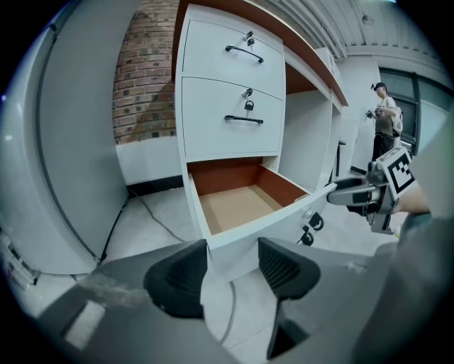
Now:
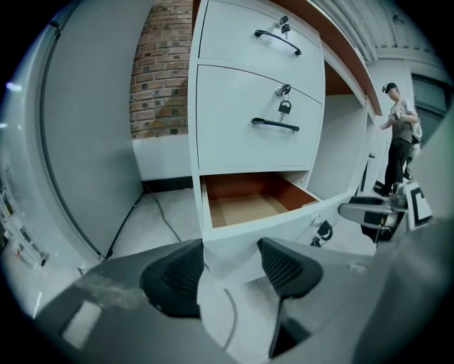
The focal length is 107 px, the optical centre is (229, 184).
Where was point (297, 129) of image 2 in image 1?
[261, 121]
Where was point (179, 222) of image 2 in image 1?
[169, 218]
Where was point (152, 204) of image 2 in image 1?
[139, 206]
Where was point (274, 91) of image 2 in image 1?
[240, 94]
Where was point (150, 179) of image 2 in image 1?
[135, 183]
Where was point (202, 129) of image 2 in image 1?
[187, 125]
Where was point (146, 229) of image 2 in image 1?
[137, 229]
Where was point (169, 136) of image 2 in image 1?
[151, 139]
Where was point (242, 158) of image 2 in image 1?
[220, 146]
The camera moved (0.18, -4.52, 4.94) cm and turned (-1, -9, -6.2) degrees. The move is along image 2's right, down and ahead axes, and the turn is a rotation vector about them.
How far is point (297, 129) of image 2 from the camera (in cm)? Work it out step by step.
In image 1: (261, 121)
Lens distortion: too large to triangulate
Depth ≈ 18.6 cm
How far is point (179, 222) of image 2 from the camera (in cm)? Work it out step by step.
In image 1: (169, 218)
Lens distortion: too large to triangulate
Depth ≈ 42.4 cm
